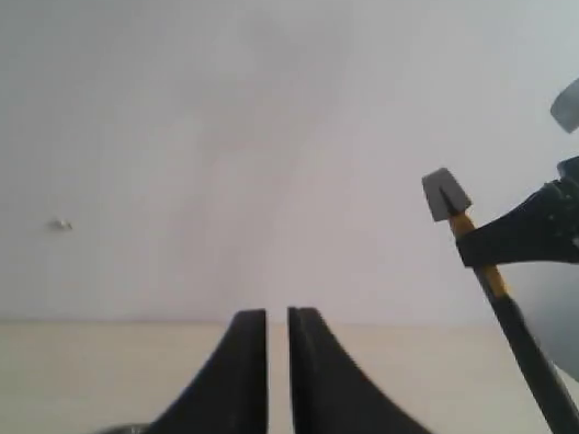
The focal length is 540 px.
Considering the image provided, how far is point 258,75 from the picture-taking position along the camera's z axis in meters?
0.56

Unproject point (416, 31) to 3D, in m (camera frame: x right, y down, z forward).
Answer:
(0.146, -0.215, 0.628)

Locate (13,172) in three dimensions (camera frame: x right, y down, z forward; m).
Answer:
(-0.260, -0.042, 0.503)

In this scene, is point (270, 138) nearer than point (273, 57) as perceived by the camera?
No

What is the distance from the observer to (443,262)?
0.87 m

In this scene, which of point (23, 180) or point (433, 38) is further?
point (433, 38)

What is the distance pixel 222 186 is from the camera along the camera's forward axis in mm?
614

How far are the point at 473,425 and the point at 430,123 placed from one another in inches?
15.78

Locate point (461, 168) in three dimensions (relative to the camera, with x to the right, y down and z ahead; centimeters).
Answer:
(24.2, -6.9, 77.4)

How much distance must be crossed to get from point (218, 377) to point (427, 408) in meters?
0.71

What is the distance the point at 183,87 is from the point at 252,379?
0.48 metres

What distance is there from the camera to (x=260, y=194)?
64.4cm

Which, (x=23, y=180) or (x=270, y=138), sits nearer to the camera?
(x=23, y=180)

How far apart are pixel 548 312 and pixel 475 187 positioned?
495 mm

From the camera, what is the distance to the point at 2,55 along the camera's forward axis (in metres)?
0.45

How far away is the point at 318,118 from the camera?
62.6 centimetres

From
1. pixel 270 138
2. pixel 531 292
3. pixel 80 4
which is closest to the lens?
pixel 80 4

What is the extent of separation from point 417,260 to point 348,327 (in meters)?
0.15

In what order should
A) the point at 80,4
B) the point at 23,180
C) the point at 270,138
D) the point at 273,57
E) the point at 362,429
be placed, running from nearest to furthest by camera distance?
the point at 362,429, the point at 80,4, the point at 23,180, the point at 273,57, the point at 270,138

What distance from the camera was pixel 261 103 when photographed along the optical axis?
0.58 metres

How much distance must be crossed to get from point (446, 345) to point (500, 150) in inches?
13.38

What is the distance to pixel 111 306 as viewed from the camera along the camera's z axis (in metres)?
0.63

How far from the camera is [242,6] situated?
522 mm
